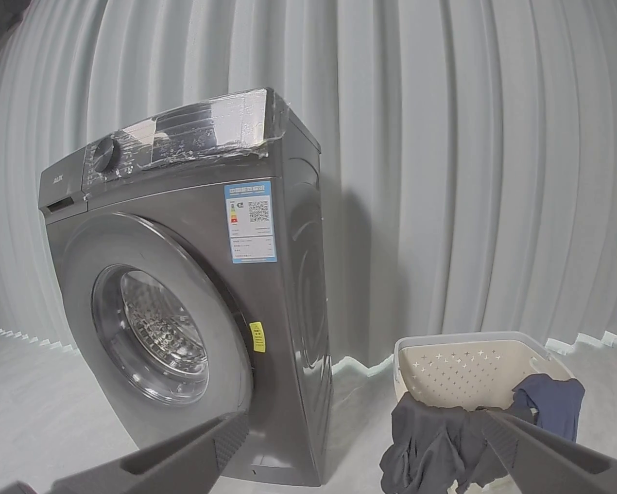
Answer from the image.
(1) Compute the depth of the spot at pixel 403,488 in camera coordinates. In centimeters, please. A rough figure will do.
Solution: 31 centimeters
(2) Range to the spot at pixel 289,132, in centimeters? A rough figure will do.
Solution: 40 centimeters
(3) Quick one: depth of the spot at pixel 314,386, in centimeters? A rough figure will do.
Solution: 51 centimeters
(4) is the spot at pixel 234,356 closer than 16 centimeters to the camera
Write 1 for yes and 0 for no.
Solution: 0
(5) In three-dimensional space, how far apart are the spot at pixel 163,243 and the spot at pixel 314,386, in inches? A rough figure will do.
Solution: 16 inches
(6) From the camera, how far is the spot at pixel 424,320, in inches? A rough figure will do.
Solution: 35 inches
